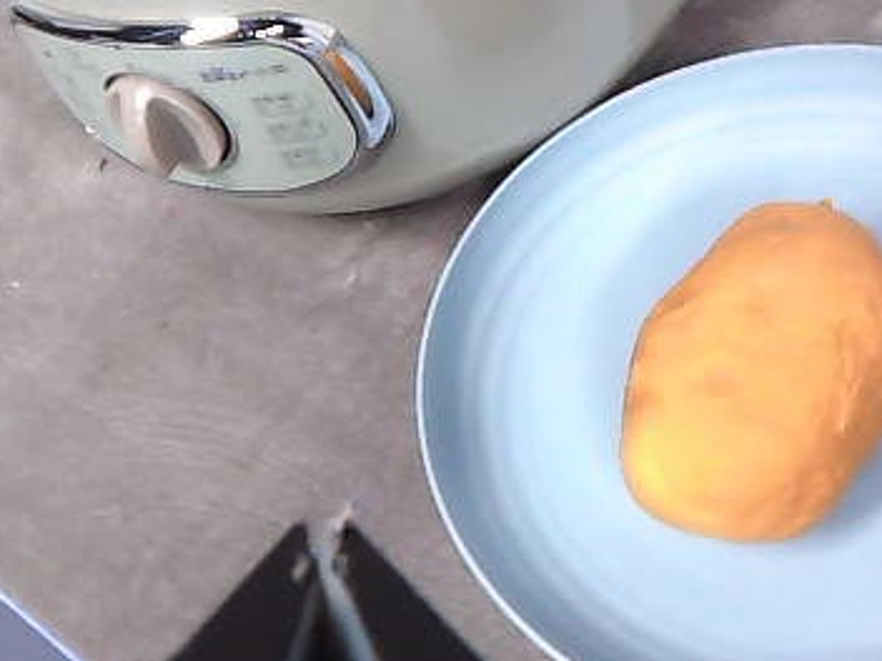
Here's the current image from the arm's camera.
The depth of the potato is 0.264 m.
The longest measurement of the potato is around 0.088 m.
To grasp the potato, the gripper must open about 0.060 m.
